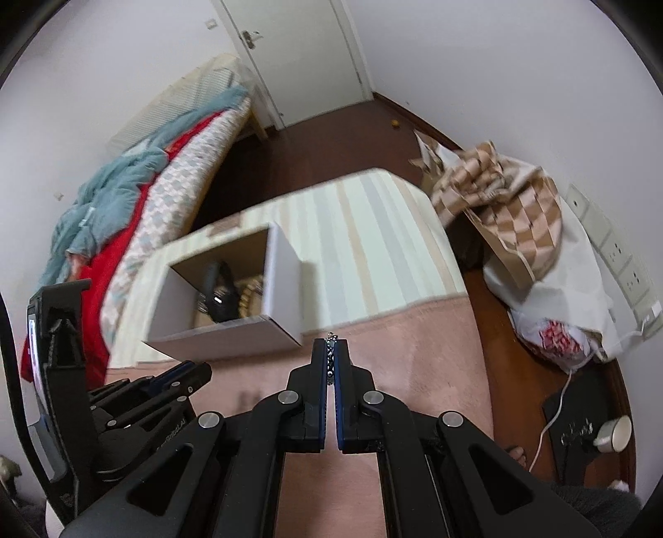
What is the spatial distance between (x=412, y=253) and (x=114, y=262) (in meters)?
0.66

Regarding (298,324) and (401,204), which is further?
(401,204)

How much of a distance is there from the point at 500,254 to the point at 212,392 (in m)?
0.58

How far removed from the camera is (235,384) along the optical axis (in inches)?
10.02

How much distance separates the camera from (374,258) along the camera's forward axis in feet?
0.97

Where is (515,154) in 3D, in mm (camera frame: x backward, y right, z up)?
(-619, 635, 434)

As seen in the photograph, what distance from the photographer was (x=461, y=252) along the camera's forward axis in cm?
66.6

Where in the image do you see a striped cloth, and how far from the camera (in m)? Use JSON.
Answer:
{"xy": [365, 240], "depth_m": 0.316}

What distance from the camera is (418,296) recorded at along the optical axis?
25.0 cm

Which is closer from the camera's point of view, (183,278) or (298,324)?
(298,324)

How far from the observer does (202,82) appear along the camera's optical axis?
1.41 m

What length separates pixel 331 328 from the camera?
26.2cm

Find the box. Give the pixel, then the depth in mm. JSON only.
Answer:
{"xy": [232, 331], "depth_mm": 220}

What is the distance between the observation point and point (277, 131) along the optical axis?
2034 millimetres

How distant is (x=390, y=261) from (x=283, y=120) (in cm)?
229.9

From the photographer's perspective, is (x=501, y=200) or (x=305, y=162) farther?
(x=305, y=162)

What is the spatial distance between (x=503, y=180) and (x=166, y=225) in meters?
0.93

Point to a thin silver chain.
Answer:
[330, 356]

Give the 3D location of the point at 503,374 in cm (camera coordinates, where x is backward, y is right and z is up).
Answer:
(-52.3, 45.3, -24.5)

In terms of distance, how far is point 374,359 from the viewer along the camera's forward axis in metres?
0.23
